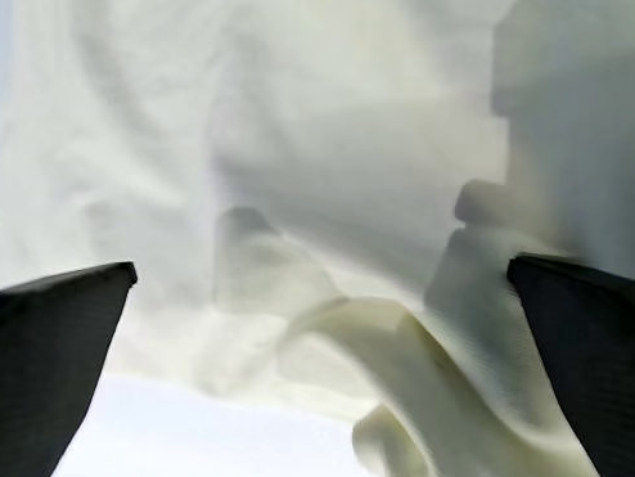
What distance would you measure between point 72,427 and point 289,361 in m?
0.053

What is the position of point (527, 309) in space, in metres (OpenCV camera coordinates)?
(0.047, 0.016, 0.082)

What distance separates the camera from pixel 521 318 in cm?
8.6

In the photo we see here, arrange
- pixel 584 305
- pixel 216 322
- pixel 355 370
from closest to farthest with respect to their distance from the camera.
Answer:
pixel 584 305
pixel 355 370
pixel 216 322

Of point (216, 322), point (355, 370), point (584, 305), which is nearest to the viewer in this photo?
point (584, 305)

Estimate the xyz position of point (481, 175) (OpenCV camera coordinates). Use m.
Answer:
(0.039, -0.015, 0.091)

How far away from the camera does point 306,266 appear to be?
0.113 meters

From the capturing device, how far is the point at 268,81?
122mm

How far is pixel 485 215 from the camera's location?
3.57 inches

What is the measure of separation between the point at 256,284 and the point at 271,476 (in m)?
0.080

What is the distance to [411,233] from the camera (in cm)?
9.8

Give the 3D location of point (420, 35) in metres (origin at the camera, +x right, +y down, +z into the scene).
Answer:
(0.025, -0.049, 0.096)

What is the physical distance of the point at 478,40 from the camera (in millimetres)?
90

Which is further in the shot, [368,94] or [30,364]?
[368,94]

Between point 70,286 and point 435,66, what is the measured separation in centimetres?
9.4

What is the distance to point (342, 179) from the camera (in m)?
0.109

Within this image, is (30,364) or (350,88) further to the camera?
(350,88)

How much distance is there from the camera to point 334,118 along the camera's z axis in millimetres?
112

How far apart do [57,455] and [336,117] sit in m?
0.099

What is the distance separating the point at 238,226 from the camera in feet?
0.409

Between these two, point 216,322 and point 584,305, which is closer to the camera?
point 584,305

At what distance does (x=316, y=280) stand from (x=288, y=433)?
2.54 inches

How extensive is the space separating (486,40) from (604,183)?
41 mm
